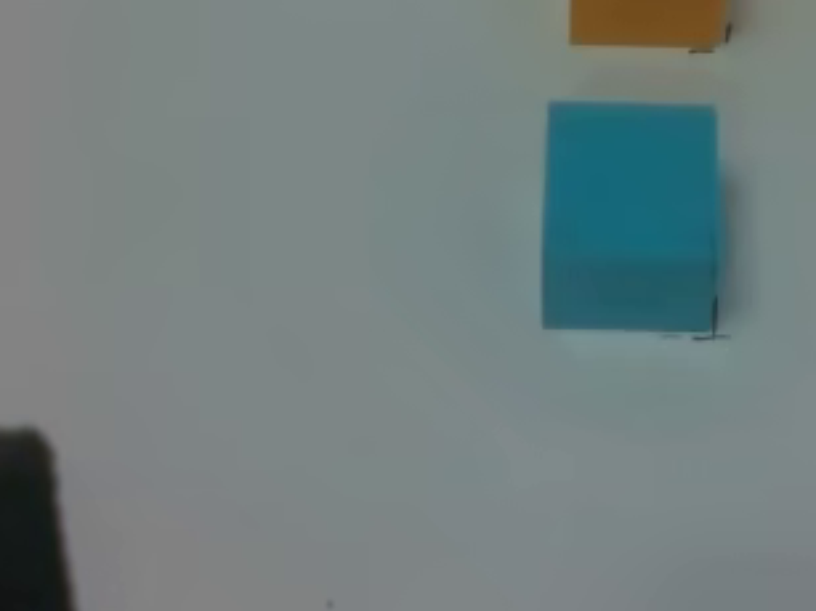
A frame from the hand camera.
Is the 30 millimeters opening of the gripper too small for the blue cube located at (631, 168)? -> Yes
To get the blue cube located at (631, 168) to the horizontal middle of the wrist-camera image, which way does it need to be moved sideways? -> Left
